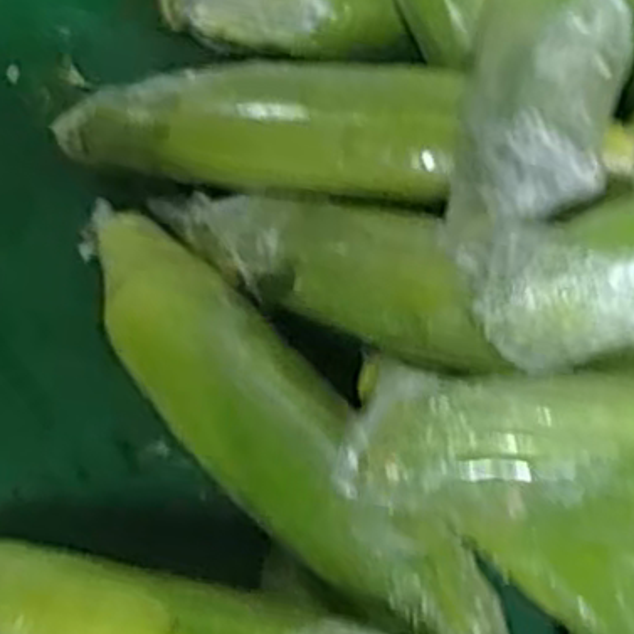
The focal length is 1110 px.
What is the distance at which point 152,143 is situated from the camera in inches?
18.75

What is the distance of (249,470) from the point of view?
0.41 meters

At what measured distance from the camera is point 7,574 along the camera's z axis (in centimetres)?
41.6

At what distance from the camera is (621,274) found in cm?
32.0

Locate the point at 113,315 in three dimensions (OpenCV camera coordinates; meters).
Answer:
(-0.083, -0.001, 0.468)

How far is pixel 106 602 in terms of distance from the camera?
38.9cm

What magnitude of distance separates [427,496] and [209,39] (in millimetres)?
259

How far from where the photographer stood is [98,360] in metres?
0.50

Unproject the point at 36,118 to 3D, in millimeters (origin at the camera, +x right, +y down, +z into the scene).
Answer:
(-132, -95, 533)

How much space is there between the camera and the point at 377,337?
0.41 meters

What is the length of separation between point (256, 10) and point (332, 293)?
0.14 meters

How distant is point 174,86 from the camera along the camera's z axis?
1.541 feet

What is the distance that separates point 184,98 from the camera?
46.8cm

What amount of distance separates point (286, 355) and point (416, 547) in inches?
3.71

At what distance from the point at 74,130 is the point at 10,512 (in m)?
0.17

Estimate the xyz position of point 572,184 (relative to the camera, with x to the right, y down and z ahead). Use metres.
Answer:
(0.083, -0.043, 0.350)
